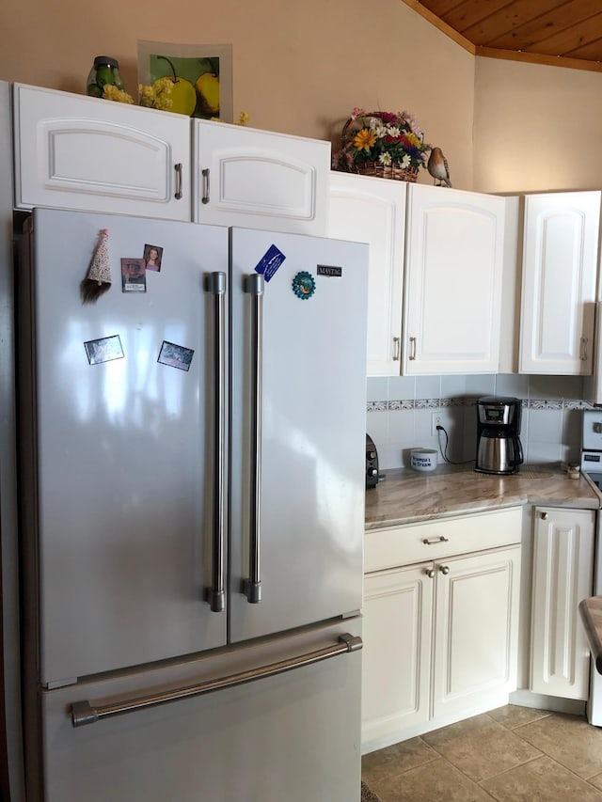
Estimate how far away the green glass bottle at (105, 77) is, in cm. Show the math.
Edge pixels: (100, 55), (100, 98)
Real size ≈ 12.1 cm
Apparent size = 98 - 55 = 43 px
Focal length ≈ 650 px
Distance from the camera = focal length * real size / apparent size = 650 * 12.1 / 43 = 182.9 cm
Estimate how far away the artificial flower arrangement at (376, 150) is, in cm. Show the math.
Edge pixels: (335, 147), (430, 147)
Real size ≈ 36.1 cm
Apparent size = 430 - 335 = 95 px
Distance from the camera = focal length * real size / apparent size = 650 * 36.1 / 95 = 247.0 cm
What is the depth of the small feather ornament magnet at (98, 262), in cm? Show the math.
Edge pixels: (107, 230), (83, 302)
Real size ≈ 17.2 cm
Apparent size = sqrt((107 - 83)^2 + (302 - 230)^2) = 76 px
Distance from the camera = focal length * real size / apparent size = 650 * 17.2 / 76 = 147.1 cm
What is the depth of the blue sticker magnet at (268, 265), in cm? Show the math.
Edge pixels: (279, 248), (260, 275)
Real size ≈ 8.3 cm
Apparent size = sqrt((279 - 260)^2 + (275 - 248)^2) = 33 px
Distance from the camera = focal length * real size / apparent size = 650 * 8.3 / 33 = 163.5 cm
